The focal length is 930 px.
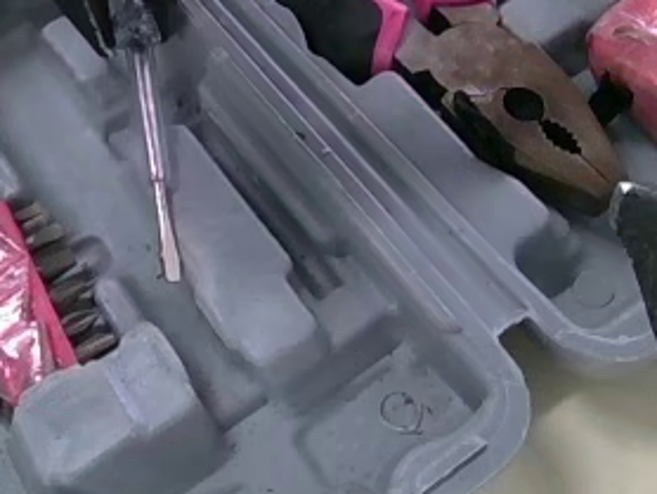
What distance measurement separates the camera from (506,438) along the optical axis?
16.8cm

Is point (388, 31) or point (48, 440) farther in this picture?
point (388, 31)

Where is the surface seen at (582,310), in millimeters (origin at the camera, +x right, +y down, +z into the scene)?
(49, 12, 188)

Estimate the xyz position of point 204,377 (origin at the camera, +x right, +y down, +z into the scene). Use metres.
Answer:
(-0.026, 0.026, 0.189)

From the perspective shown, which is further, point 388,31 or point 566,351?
point 388,31

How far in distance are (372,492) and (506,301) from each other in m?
0.044

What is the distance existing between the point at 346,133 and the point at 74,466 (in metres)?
0.089

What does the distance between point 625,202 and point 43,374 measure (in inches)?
4.77

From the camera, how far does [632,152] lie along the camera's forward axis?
0.207 m

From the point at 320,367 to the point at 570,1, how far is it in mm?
106

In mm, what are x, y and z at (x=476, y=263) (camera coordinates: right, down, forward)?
(28, 3, 187)

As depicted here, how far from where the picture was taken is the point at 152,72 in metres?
0.212

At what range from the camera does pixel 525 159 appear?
0.196 meters

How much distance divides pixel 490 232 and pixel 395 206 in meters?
0.020

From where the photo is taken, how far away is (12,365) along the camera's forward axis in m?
0.184

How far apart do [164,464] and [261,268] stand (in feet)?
0.140

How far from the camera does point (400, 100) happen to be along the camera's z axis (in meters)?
0.208

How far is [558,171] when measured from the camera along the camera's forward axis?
19.4cm

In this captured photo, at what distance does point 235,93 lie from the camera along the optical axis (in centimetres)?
21.0

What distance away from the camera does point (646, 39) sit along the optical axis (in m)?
0.204

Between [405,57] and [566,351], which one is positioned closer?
[566,351]
